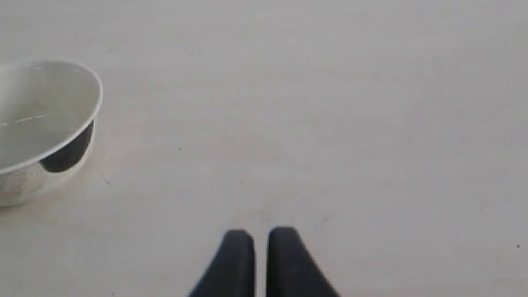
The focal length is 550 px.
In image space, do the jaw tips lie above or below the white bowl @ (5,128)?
The jaw tips appear below the white bowl @ (5,128) in the image.
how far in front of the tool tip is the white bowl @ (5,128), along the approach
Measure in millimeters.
286 millimetres or so.
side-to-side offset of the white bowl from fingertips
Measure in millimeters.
Looks like 188 millimetres to the left.
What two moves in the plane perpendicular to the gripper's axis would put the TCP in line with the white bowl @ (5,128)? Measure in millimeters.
It's 188 millimetres to the left and 77 millimetres down in the gripper's frame.
